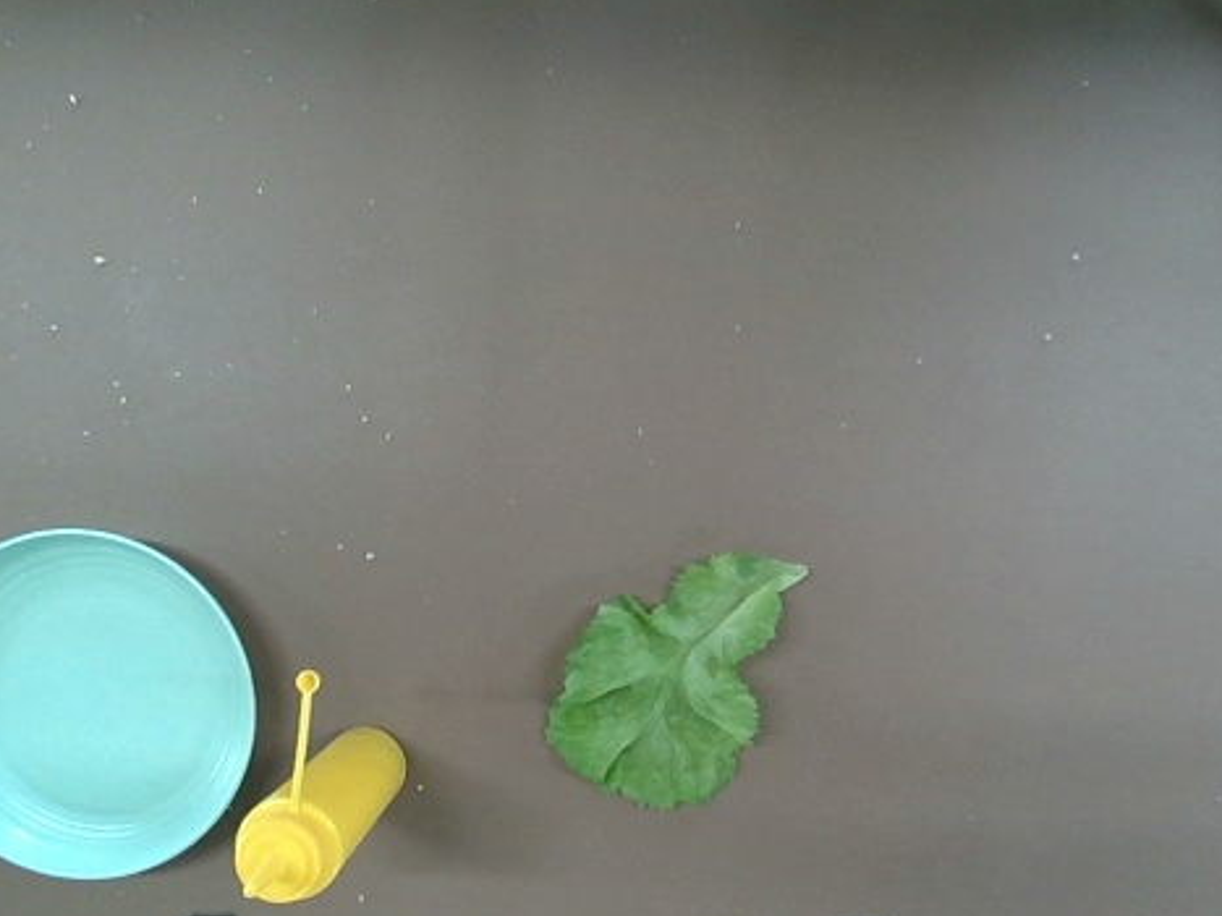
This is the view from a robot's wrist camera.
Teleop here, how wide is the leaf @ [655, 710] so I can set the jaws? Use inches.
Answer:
4.1 in
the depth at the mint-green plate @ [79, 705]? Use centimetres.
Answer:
58.0 cm
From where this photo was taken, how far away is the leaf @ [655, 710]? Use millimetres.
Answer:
575 mm
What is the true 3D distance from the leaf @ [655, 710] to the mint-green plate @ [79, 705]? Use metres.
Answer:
0.331 m
